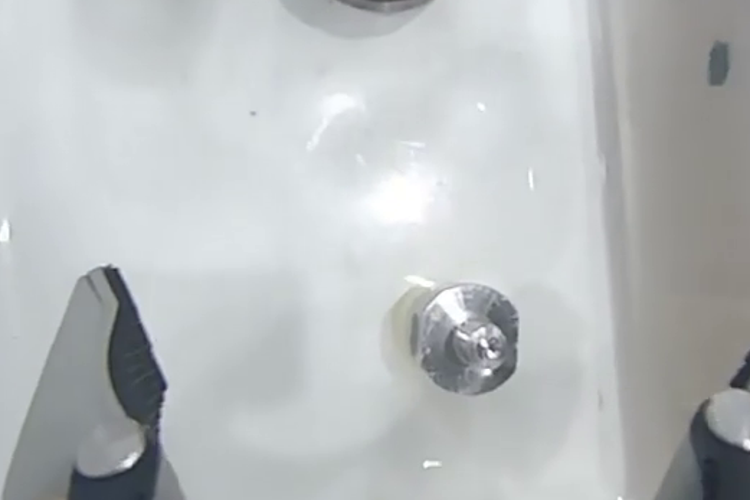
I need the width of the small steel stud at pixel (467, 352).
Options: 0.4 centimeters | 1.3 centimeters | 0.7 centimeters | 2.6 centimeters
2.6 centimeters
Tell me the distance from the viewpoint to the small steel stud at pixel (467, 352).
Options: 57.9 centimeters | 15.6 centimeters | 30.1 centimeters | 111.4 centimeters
15.6 centimeters
